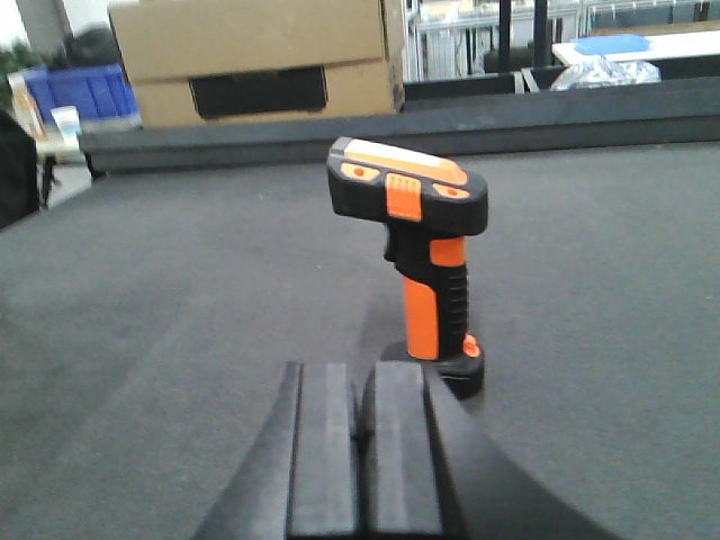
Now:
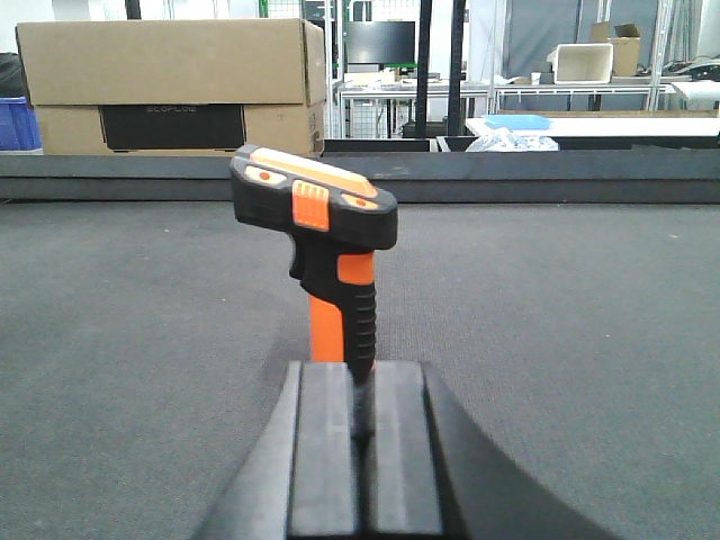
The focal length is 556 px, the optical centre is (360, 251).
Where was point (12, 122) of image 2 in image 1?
[109, 89]
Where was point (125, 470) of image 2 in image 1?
[249, 432]
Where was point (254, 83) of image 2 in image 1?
[333, 42]
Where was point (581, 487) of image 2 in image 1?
[675, 457]
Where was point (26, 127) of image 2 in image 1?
[121, 94]
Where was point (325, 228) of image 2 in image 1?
[418, 218]
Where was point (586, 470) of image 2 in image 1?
[681, 440]
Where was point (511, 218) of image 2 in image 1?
[605, 165]
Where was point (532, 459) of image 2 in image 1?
[626, 428]
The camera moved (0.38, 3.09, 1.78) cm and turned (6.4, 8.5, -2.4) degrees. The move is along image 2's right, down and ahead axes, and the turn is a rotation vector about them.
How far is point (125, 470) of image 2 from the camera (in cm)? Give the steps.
Same point in image 1: (249, 432)
Lens distortion: small
Corrected for the turn = (249, 432) rotated by (-6.4, -8.5, 2.4) degrees = (143, 506)
Shift in y = 506 − 470 = 36 px
Pixels from centre = 506 − 251 = 255 px
Depth = (focal length × move down − pixels from centre × move ahead) ÷ shift = (556 × 3.09 − 255 × 1.78) ÷ 36 = (1718.04 − 453.9) ÷ 36 = 1264.14 ÷ 36 = 35.1 cm
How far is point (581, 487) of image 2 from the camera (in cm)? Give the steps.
Same point in image 1: (675, 457)
Lens distortion: small
Corrected for the turn = (675, 457) rotated by (-6.4, -8.5, 2.4) degrees = (576, 525)
Shift in y = 525 − 487 = 38 px
Pixels from centre = 525 − 251 = 274 px
Depth = (focal length × move down − pixels from centre × move ahead) ÷ shift = (556 × 3.09 − 274 × 1.78) ÷ 38 = (1718.04 − 487.72) ÷ 38 = 1230.32 ÷ 38 = 32.4 cm
